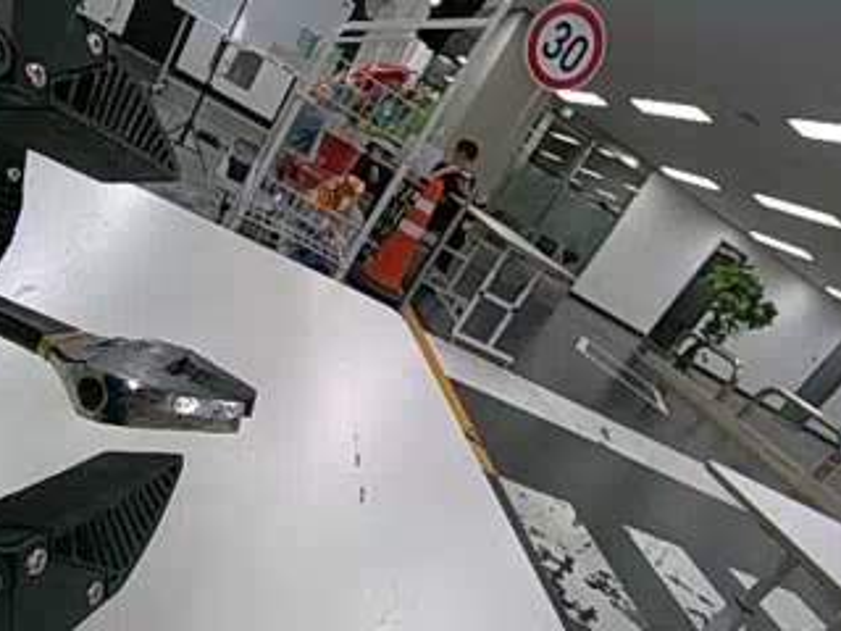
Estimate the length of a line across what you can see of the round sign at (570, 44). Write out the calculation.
Actual span ≈ 41.8 cm
Edge pixels: (526, 44), (605, 44)
Apparent span = 605 - 526 = 79 px
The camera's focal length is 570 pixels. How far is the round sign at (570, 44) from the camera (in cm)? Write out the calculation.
Distance from the camera = focal length × actual span / apparent span = 570 × 41.8 / 79 = 301.6 cm
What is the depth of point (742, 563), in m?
2.919
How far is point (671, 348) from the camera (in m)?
6.867
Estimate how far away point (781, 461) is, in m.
5.705
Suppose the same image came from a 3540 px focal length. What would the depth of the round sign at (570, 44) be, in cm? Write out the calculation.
Distance from the camera = focal length × actual span / apparent span = 3540 × 41.8 / 79 = 1873.1 cm
